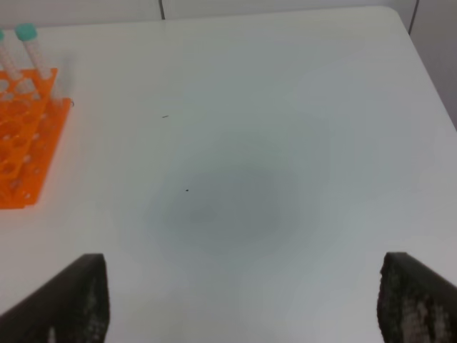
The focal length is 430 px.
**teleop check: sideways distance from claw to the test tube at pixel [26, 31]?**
21.6 centimeters to the left

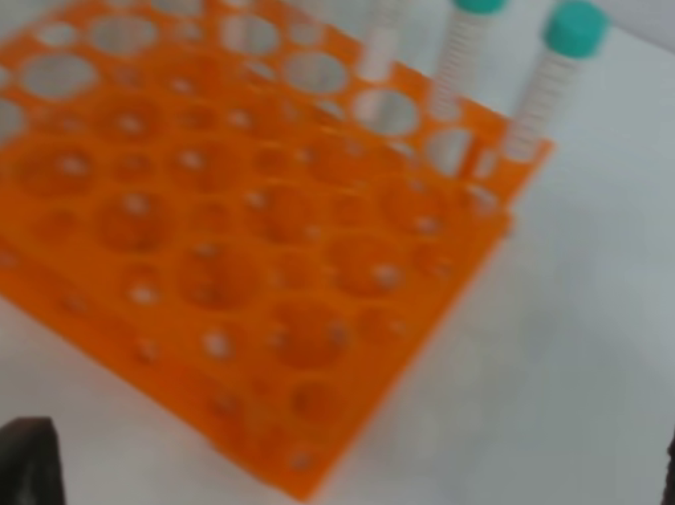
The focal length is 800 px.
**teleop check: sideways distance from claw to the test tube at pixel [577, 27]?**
7.8 centimeters to the right

